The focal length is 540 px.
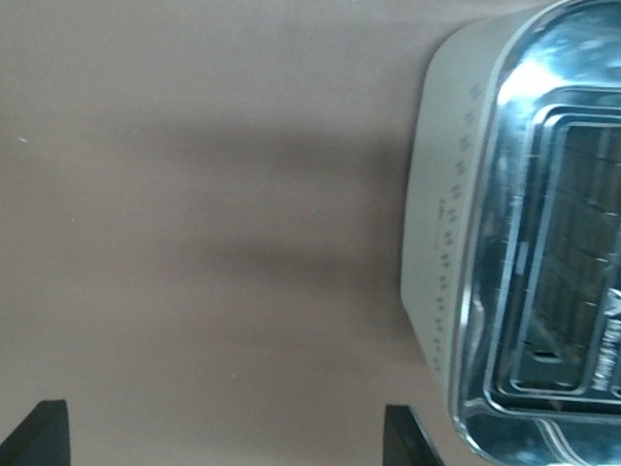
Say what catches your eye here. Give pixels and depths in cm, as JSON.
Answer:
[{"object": "toaster", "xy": [567, 263], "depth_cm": 30.5}]

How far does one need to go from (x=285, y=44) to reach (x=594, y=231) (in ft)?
0.834

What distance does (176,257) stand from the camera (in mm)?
463

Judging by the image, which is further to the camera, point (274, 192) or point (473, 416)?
point (274, 192)

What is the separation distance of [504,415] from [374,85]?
25.4 centimetres

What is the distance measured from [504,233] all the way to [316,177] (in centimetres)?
20.1

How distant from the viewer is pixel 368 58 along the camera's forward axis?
1.368ft

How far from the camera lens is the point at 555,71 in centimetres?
24.6

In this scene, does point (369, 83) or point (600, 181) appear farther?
point (369, 83)

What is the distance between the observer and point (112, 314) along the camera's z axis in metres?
0.478

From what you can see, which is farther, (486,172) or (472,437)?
(472,437)

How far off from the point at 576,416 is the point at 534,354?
38mm

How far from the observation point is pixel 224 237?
18.03 inches

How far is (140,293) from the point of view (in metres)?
0.472

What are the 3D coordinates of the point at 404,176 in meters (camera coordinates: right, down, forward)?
(0.076, -0.046, 0.444)

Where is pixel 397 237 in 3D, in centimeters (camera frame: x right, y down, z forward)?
(7.2, 0.3, 45.9)

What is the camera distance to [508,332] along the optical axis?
0.287 metres

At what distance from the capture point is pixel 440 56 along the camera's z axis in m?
0.388
